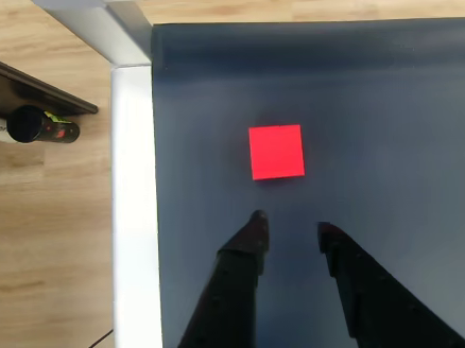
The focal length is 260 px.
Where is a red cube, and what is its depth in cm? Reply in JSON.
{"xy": [276, 152], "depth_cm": 15.1}
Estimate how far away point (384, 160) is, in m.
0.19
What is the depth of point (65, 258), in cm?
86.8
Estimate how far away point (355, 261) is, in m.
0.09
